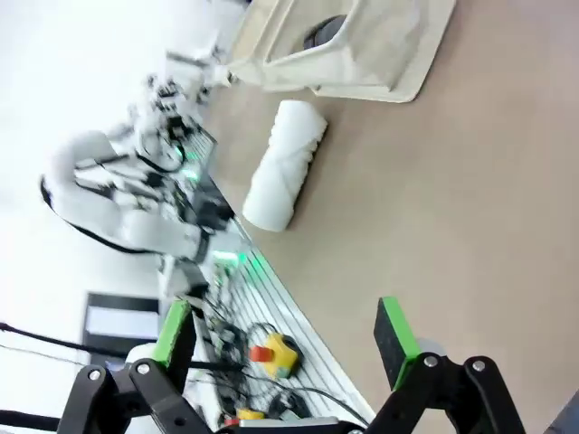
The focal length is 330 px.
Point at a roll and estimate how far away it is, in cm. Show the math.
Pixel: (298, 128)
Opposite edges: (261, 228), (307, 103)
Apparent size = sqrt((307 - 261)^2 + (228 - 103)^2) = 133 px
True size ≈ 21.0 cm
Distance from the camera = focal length * true size / apparent size = 330 * 21.0 / 133 = 52.1 cm
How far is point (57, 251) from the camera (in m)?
3.311
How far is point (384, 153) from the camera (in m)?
0.401
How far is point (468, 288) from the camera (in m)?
0.261
